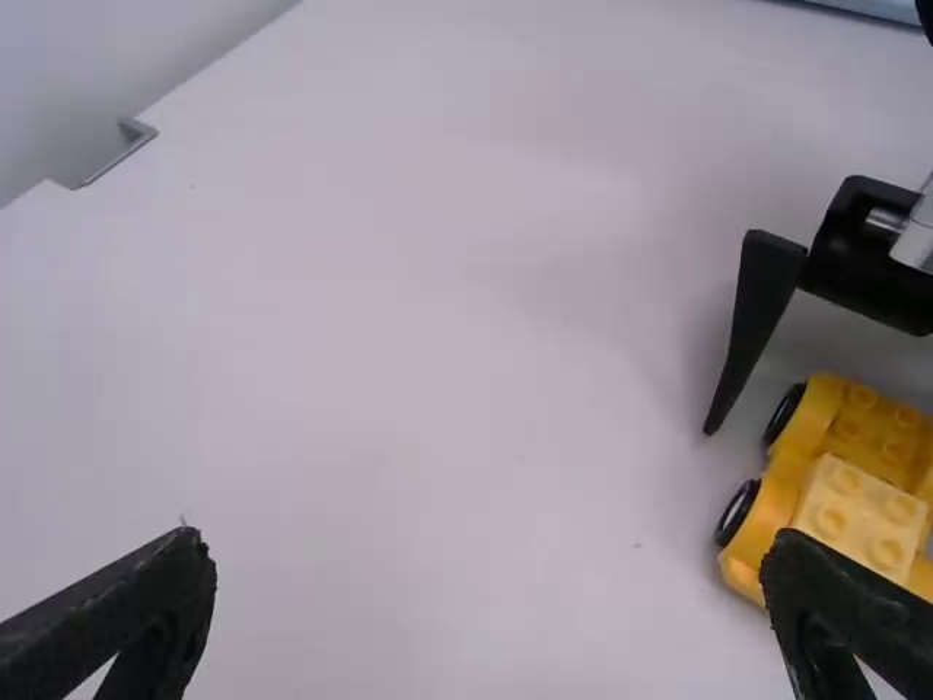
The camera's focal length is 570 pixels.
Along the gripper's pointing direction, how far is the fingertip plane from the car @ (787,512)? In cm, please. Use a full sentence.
Depth-wise, along the approach, the car @ (787,512) lies in front of the fingers by 6.8 centimeters.
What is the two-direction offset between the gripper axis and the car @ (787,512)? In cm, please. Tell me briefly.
It's 9.7 centimeters to the right and 5.0 centimeters down.
